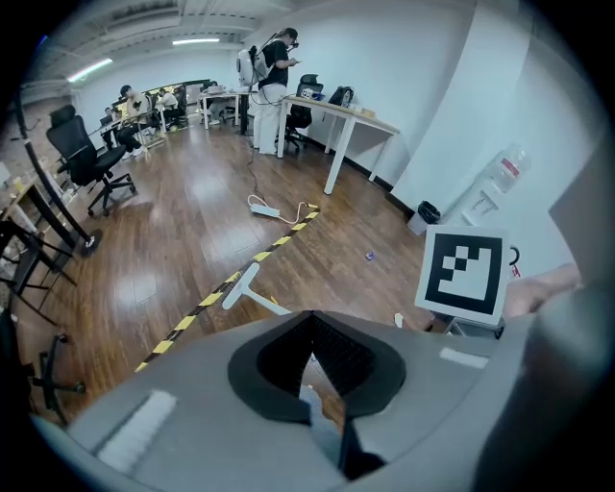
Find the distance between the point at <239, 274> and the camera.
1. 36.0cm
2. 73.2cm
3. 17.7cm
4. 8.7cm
2.
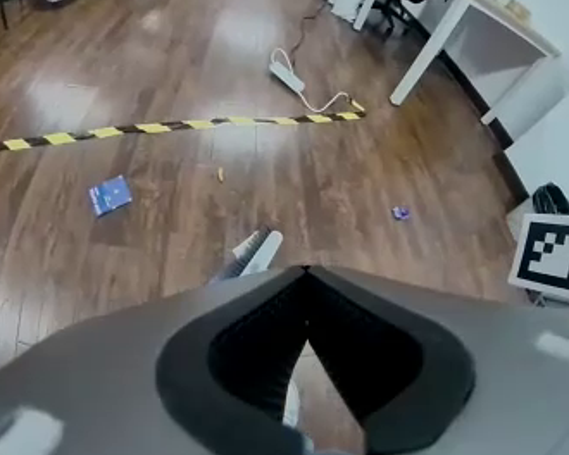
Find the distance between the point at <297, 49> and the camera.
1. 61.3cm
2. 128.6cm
2.
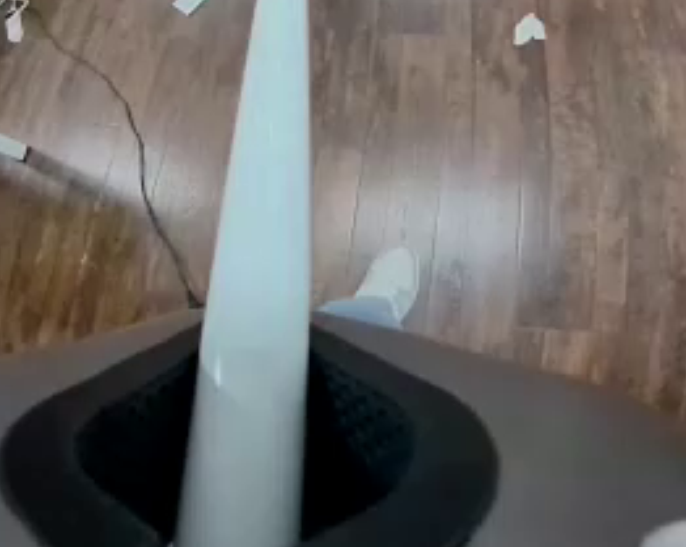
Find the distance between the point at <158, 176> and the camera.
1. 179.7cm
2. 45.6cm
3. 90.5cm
3.
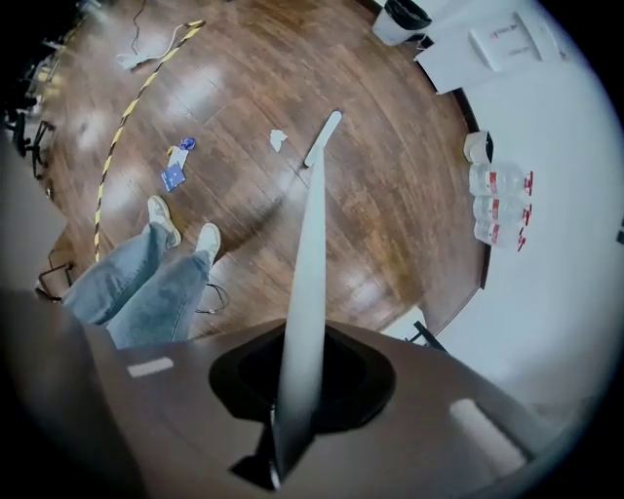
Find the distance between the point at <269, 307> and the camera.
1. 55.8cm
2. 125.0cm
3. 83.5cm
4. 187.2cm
3.
